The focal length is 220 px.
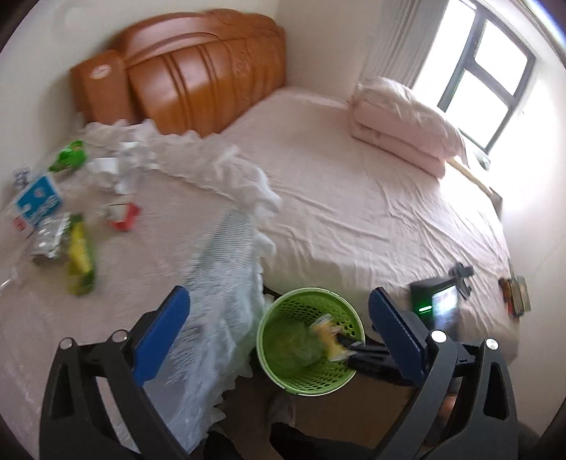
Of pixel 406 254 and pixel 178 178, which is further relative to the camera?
pixel 406 254

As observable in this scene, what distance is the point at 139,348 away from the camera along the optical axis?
0.06 metres

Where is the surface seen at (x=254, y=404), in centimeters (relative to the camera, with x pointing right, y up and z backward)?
(-11.9, -75.8, -73.8)

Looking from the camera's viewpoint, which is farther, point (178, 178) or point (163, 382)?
point (178, 178)

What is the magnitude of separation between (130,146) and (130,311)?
24.8 cm

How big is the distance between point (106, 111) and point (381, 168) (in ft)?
3.72

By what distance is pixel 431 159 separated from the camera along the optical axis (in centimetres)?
102.4

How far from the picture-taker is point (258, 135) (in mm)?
948

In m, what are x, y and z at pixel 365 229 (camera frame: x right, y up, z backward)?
(0.285, 0.002, -0.730)

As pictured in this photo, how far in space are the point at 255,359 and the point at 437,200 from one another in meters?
1.15

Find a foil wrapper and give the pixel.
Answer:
(49, 238)

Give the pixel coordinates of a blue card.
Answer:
[38,202]

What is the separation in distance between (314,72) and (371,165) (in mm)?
999

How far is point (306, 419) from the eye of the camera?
71.9 cm

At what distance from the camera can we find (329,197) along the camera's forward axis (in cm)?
79.1

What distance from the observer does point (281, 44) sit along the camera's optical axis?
1155 millimetres

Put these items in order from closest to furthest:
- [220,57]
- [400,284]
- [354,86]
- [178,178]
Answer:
[178,178] → [400,284] → [220,57] → [354,86]

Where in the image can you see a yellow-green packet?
[80, 259]

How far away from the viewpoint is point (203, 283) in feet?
0.76

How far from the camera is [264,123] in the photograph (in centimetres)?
102.7
